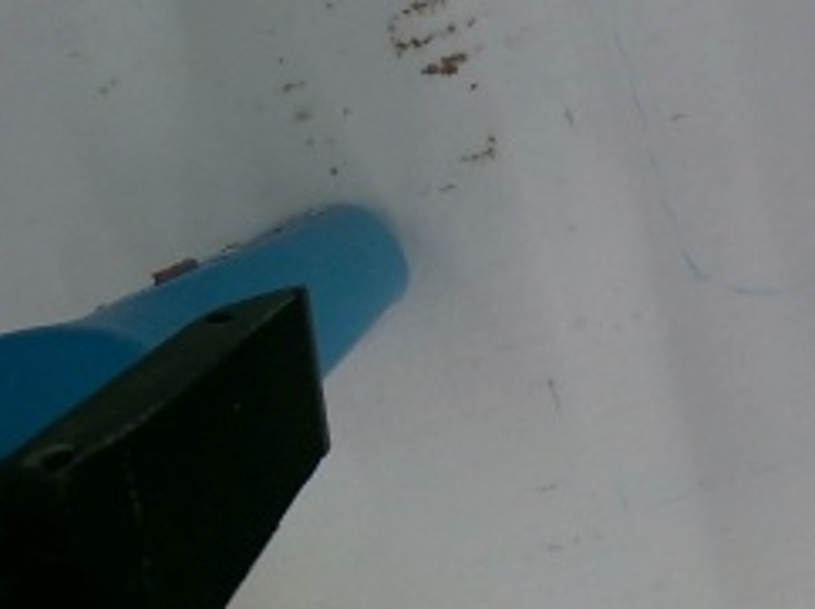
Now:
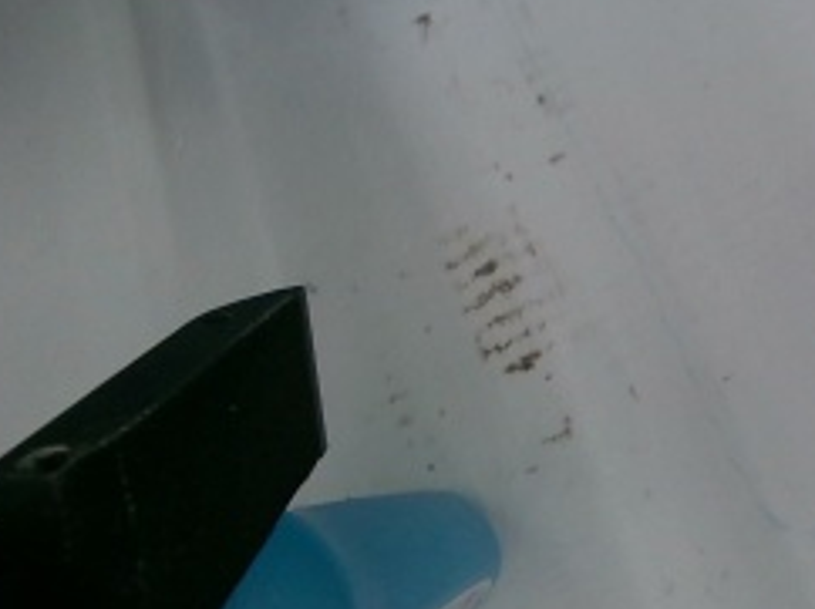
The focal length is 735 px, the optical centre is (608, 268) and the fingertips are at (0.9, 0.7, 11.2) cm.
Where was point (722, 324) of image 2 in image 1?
[683, 52]
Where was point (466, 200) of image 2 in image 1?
out of view
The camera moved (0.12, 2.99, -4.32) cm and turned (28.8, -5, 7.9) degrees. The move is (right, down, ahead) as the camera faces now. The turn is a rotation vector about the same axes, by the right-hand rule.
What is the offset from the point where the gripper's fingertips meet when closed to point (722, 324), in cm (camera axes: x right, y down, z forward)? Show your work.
Match in image 1: (683, 52)
Lens distortion: small
Without the rotation = (683, 52) rotated by (-28.8, 5, -7.9) degrees = (743, 416)
Disparity in y = 416 - 324 = 92 px
Pixels from centre = 416 - 268 = 148 px
Depth = (focal length * move down - pixels from centre * move ahead) / disparity = (735 * 2.99 - 148 * (-4.32)) / 92 = (2197.65 - (-639.36)) / 92 = 2837.01 / 92 = 30.8 cm
Right of the camera = (x - centre x) * depth / focal length = (722 - 608) * 30.8 / 735 = 4.8 cm
Down from the camera = (y - centre y) * depth / focal length = (324 - 268) * 30.8 / 735 = 2.3 cm
Offset = (right, down, depth) - fingertips = (4.8, 2.3, 30.8) - (0.9, 0.7, 11.2) = (3.9, 1.6, 19.6) cm
Between the fingers? no
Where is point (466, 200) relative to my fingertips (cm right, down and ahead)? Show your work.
Match in image 1: out of view, so can't triangulate
Estimated depth ≈ 33.3 cm
Right of the camera = (x - centre x) * depth / focal length = (466 - 608) * 33.3 / 735 = -6.4 cm
Down from the camera = (y - centre y) * depth / focal length = (200 - 268) * 33.3 / 735 = -3.1 cm
Offset = (right, down, depth) - fingertips = (-6.4, -3.1, 33.3) - (0.9, 0.7, 11.2) = (-7.3, -3.8, 22.1) cm
Between the fingers? no
